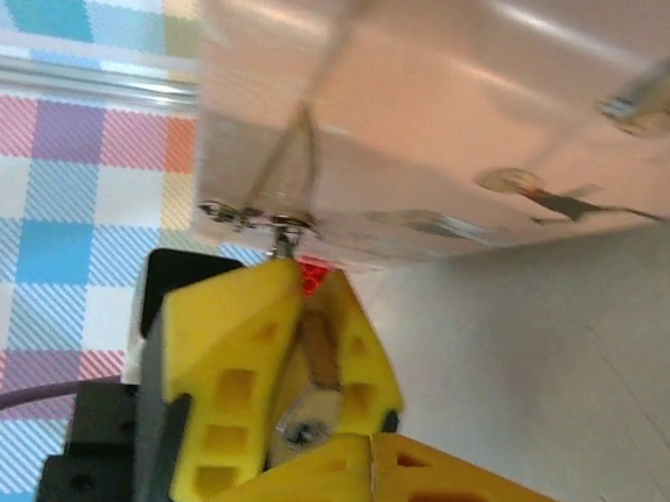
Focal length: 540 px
The surface at [11, 169]: more than 40 cm from the lens or not?
1: No
2: Yes
2
The surface at [112, 202]: more than 100 cm from the lens or not?
1: No
2: Yes
1
The surface at [251, 482]: more than 10 cm from the lens or not?
1: Yes
2: No
2
The surface at [187, 191]: more than 100 cm from the lens or not?
1: No
2: Yes
1
